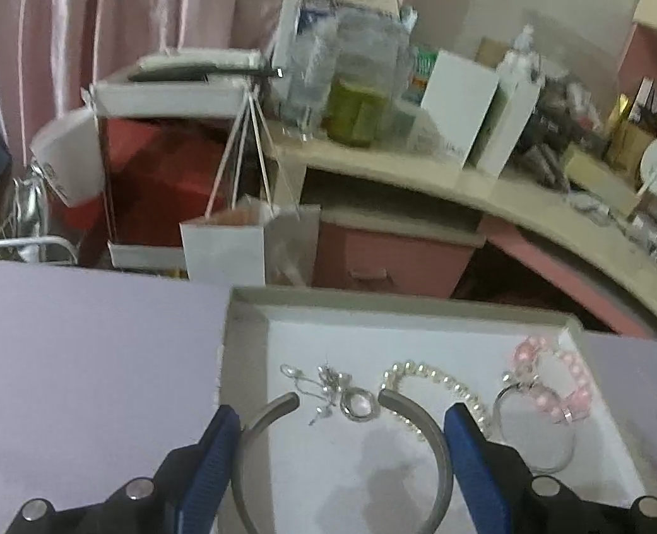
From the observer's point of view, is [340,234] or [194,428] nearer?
[194,428]

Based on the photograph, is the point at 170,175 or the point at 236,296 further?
the point at 170,175

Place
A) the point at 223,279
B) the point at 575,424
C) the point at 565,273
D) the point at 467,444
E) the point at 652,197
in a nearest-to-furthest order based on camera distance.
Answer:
the point at 467,444
the point at 575,424
the point at 223,279
the point at 565,273
the point at 652,197

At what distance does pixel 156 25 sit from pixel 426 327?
0.825m

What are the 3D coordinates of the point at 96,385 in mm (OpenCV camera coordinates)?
(-138, 66, 192)

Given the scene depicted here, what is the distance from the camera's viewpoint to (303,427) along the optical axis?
0.204m

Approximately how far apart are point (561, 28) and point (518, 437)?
1.036m

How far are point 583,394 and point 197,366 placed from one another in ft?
0.966

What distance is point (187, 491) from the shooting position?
6.6 centimetres

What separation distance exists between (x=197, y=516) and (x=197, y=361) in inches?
6.51

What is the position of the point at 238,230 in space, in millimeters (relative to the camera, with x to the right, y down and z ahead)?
(-114, -48, 483)

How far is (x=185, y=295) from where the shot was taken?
0.265 m

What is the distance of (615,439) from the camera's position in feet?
0.736

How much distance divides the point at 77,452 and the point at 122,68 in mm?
820

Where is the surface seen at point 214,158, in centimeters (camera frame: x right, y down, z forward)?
(-18.4, -17.9, 59.7)

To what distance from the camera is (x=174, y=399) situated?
0.654 ft

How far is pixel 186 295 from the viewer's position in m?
0.264

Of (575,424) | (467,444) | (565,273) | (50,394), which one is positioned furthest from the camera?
(565,273)

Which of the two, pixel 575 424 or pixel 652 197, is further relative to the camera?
pixel 652 197

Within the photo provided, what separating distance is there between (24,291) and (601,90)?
50.26 inches

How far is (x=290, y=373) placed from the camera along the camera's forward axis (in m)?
0.230

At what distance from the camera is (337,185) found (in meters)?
0.637

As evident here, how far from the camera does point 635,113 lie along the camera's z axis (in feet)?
2.561
